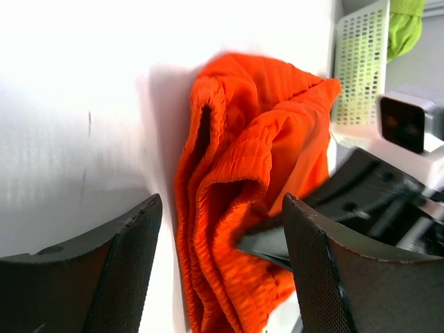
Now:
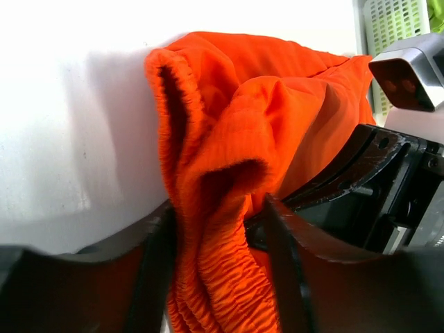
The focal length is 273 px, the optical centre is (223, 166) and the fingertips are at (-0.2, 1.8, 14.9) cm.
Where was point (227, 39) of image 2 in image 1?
[251, 61]
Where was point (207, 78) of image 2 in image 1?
[235, 101]
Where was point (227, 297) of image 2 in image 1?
[235, 278]
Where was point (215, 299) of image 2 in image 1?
[225, 278]
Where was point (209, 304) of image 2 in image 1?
[222, 282]
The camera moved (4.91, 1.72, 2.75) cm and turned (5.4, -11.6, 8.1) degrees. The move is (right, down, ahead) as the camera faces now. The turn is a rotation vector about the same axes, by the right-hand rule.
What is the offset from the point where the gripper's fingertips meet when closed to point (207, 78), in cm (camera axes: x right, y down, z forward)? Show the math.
In image 1: (235, 101)
Lens distortion: small
Corrected for the turn = (235, 101) rotated by (-5.4, 11.6, -8.1) degrees = (283, 121)
Shift in x = 283 - 207 = 76 px
Pixels from centre = 283 - 223 = 60 px
Depth = (focal length · move right - pixels from centre · move ahead) / shift = (273 · 4.91 - 60 · 2.75) / 76 = (1340.43 - 165) / 76 = 1175.43 / 76 = 15.5 cm
Right of the camera = (x - centre x) · depth / focal length = (207 - 223) · 15.5 / 273 = -0.9 cm
Down from the camera = (y - centre y) · depth / focal length = (78 - 166) · 15.5 / 273 = -5.0 cm
From the fingertips = (right, down, depth) - fingertips = (-0.9, -5.0, 15.5) - (-0.2, 1.8, 14.9) = (-0.7, -6.8, 0.6) cm
Between the fingers? no
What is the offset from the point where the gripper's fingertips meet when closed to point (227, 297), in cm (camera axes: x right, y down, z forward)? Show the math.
In image 1: (235, 278)
Lens distortion: small
Corrected for the turn = (235, 278) rotated by (-5.4, 11.6, -8.1) degrees = (313, 307)
Shift in x = 313 - 227 = 86 px
Pixels from centre = 313 - 223 = 90 px
Depth = (focal length · move right - pixels from centre · move ahead) / shift = (273 · 4.91 - 90 · 2.75) / 86 = (1340.43 - 247.5) / 86 = 1092.93 / 86 = 12.7 cm
Right of the camera = (x - centre x) · depth / focal length = (227 - 223) · 12.7 / 273 = 0.2 cm
Down from the camera = (y - centre y) · depth / focal length = (297 - 166) · 12.7 / 273 = 6.1 cm
From the fingertips = (right, down, depth) - fingertips = (0.2, 6.1, 12.7) - (-0.2, 1.8, 14.9) = (0.4, 4.3, -2.2) cm
Between the fingers? maybe
